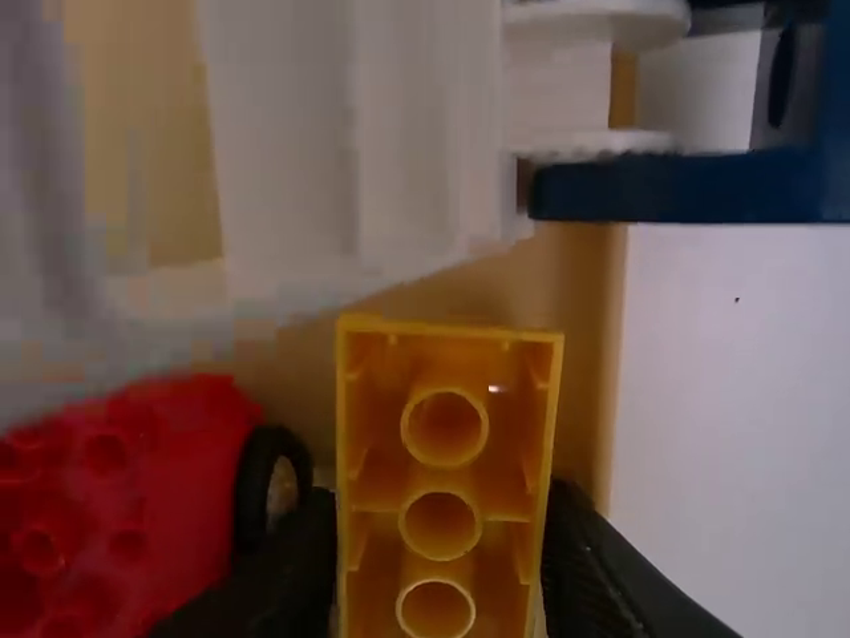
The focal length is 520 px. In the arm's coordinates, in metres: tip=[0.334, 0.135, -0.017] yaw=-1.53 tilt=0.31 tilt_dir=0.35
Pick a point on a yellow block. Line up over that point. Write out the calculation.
Yellow block: at (445, 459)
Going straight down, the gripper lands at: (439, 512)
Offset right in the picture ≈ 0.002 m
Offset up in the picture ≈ 0.017 m
Picture right, in the arm's axes = (cos(yaw), sin(yaw)) = (cos(-1.53), sin(-1.53)) = (0.041, -0.999)
Picture up, in the arm's axes = (-sin(yaw), cos(yaw)) = (0.999, 0.041)
Move = offset right × picture right + offset up × picture up = 0.002 × (0.041, -0.999) + 0.017 × (0.999, 0.041) = (0.017, -0.001) m
Target = tip + move = (0.334, 0.135) + (0.017, -0.001) = (0.351, 0.134) m
Length of the move = √(0.017² + (-0.001)²) = 0.017 m
Lined up before moving (within 0.02 m)? 0.017 < 0.02, so yes
